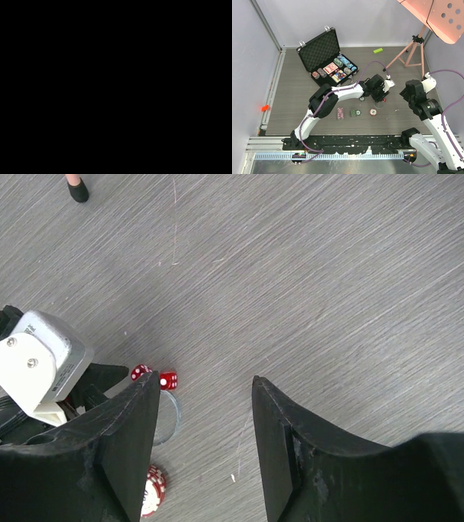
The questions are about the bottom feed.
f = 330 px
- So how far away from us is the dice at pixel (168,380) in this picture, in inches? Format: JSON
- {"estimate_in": 13.1}
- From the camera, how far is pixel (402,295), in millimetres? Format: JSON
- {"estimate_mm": 307}
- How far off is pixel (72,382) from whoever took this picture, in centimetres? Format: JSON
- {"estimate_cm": 20.5}
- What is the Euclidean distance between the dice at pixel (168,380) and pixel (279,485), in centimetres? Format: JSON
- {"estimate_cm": 25.5}
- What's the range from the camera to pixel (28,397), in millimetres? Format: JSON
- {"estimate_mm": 185}
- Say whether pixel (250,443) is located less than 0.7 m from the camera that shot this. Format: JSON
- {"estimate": true}
